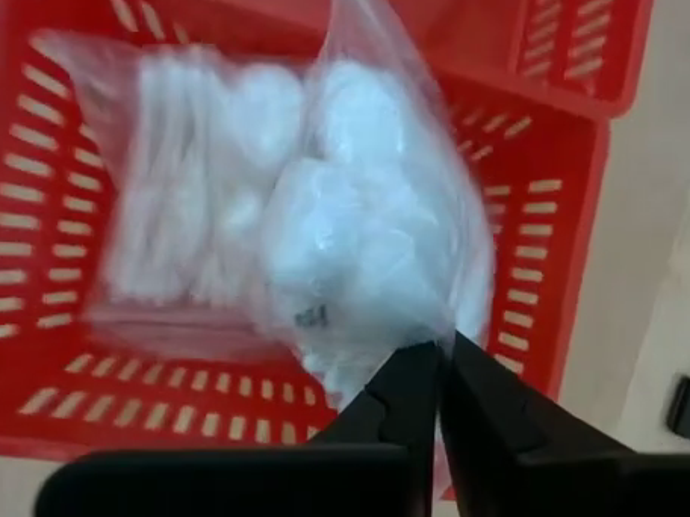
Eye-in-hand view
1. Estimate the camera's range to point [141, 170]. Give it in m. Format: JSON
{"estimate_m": 0.148}
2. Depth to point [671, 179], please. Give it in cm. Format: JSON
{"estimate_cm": 20.7}
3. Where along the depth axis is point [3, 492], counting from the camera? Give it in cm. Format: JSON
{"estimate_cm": 16.8}
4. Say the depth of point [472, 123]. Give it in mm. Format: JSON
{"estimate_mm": 154}
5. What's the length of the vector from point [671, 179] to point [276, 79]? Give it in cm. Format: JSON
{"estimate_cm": 18.2}
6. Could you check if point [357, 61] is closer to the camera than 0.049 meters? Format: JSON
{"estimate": false}
